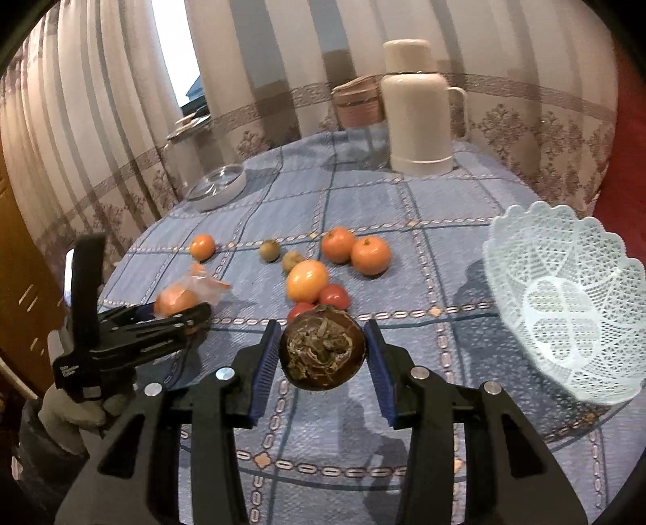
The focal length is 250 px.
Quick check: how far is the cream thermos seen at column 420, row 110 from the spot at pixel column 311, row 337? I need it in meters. It's about 0.384 metres.
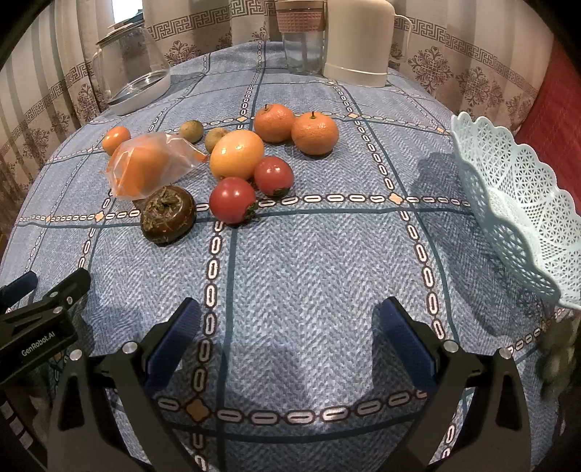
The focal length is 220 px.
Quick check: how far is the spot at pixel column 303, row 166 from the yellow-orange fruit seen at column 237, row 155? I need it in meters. It's about 0.056 metres.
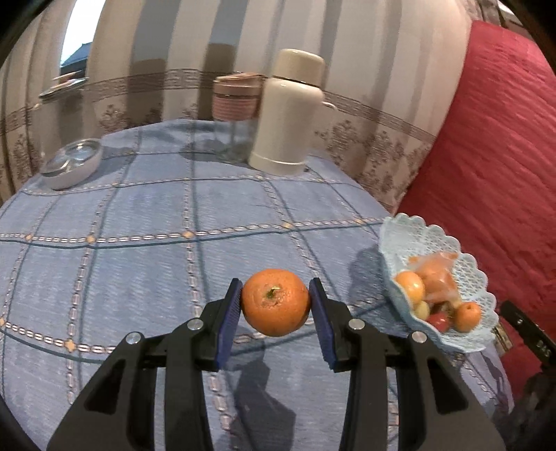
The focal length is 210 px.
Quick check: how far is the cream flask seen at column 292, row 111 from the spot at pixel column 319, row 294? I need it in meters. It's about 0.329 metres.
